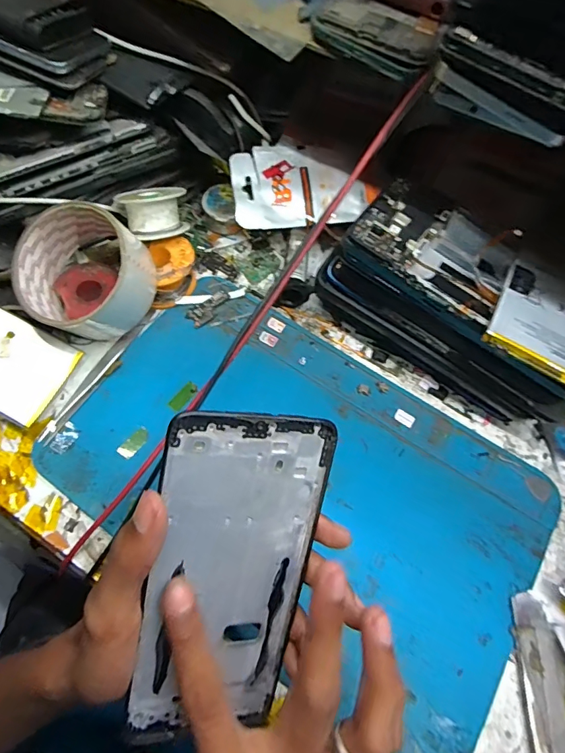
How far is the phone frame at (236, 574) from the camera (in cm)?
19.7
